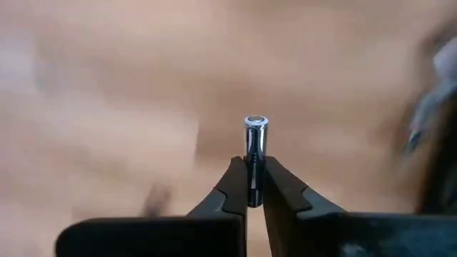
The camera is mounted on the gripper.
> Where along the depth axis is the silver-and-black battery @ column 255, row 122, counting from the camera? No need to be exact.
approx. 94 millimeters
